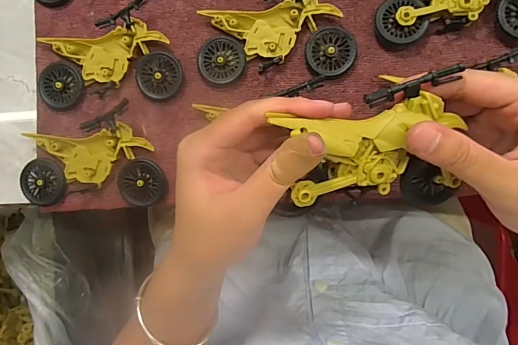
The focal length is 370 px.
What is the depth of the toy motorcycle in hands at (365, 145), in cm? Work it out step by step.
Opposite edges: (266, 120), (465, 68)
Physical span ≈ 10.7 cm
Span in pixels = sqrt((465 - 266)^2 + (120 - 68)^2) = 206 px
Depth = focal length * physical span / span in pixels = 370 * 10.7 / 206 = 19.2 cm
